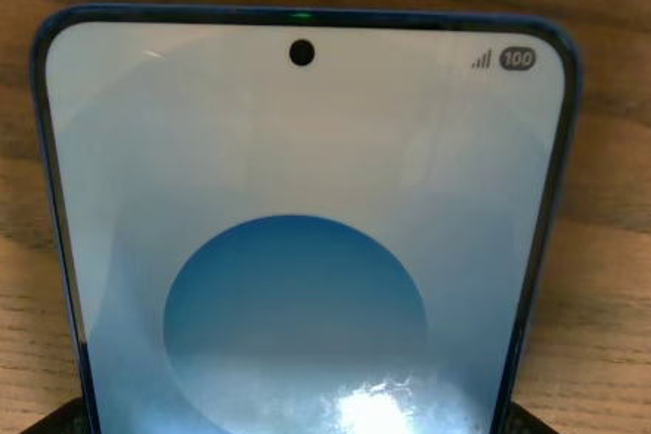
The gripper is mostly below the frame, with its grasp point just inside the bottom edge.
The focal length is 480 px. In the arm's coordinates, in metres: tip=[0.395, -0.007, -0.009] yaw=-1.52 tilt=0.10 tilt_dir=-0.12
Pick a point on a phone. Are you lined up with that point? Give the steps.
Phone: at (303, 155)
Where the gripper would land: (294, 426)
Error right in the picture ≈ 0.001 m
Error up in the picture ≈ 0.055 m
Picture right, in the arm's axes = (cos(yaw), sin(yaw)) = (cos(-1.52), sin(-1.52)) = (0.051, -0.999)
Picture up, in the arm's axes = (-sin(yaw), cos(yaw)) = (0.999, 0.051)
Move = error right × picture right + error up × picture up = 0.001 × (0.051, -0.999) + 0.055 × (0.999, 0.051) = (0.055, 0.002) m
Target = tip + move = (0.395, -0.007) + (0.055, 0.002) = (0.450, -0.005) m
Distance to move = √(0.055² + 0.002²) = 0.055 m
Lined up (within 0.02 m)? 0.055 ≥ 0.02, so no
